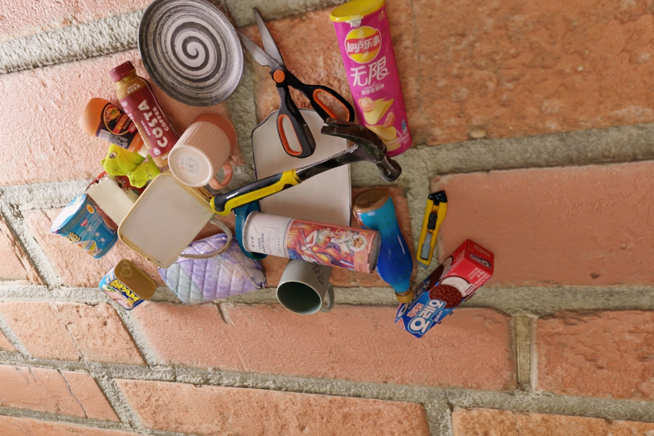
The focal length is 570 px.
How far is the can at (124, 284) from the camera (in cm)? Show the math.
Opposite edges: (110, 269), (145, 300)
Real span across the view: about 10.1 cm
Span in pixels = sqrt((145 - 110)^2 + (300 - 269)^2) = 47 px
Depth = focal length * real span / span in pixels = 570 * 10.1 / 47 = 122.5 cm
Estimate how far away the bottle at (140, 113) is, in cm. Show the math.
Opposite edges: (113, 68), (166, 164)
Real span across the view: about 18.2 cm
Span in pixels = sqrt((166 - 113)^2 + (164 - 68)^2) = 110 px
Depth = focal length * real span / span in pixels = 570 * 18.2 / 110 = 94.3 cm
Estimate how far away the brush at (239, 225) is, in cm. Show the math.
Opposite edges: (250, 202), (258, 260)
Real span across the view: about 10.4 cm
Span in pixels = sqrt((258 - 250)^2 + (260 - 202)^2) = 59 px
Depth = focal length * real span / span in pixels = 570 * 10.4 / 59 = 100.5 cm
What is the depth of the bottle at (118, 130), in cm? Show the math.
Opposite edges: (79, 121), (149, 153)
Real span across the view: about 13.3 cm
Span in pixels = sqrt((149 - 79)^2 + (153 - 121)^2) = 77 px
Depth = focal length * real span / span in pixels = 570 * 13.3 / 77 = 98.5 cm
